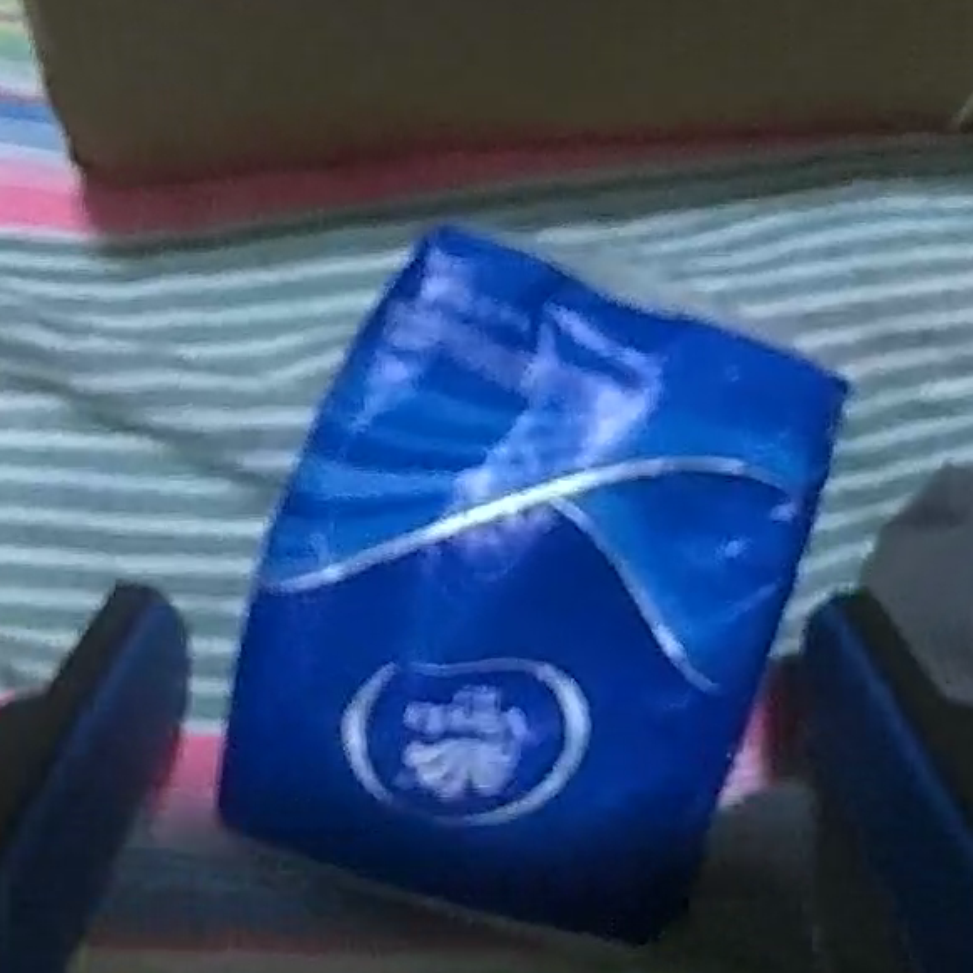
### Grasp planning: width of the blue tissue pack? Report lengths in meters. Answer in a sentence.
The blue tissue pack is approximately 0.058 m in width.

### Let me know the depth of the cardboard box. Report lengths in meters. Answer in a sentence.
The camera sees the cardboard box at a depth of 0.126 m.

